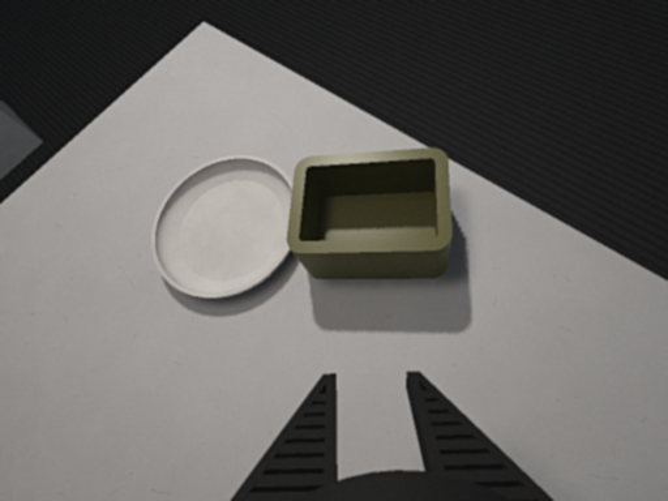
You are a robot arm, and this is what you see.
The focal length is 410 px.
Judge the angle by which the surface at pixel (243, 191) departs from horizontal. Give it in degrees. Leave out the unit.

0

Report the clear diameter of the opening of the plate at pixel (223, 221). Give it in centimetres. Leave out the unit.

13

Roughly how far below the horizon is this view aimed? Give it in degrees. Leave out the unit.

64

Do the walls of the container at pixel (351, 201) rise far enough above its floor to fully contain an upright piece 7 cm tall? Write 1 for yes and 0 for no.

0

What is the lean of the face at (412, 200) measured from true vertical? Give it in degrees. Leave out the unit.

89

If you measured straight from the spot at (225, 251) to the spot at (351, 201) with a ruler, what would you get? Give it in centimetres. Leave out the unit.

12

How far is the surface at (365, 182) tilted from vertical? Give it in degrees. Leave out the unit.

0

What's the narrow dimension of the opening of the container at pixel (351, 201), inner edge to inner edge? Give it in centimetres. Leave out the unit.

6

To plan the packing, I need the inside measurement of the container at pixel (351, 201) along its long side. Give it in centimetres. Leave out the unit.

9

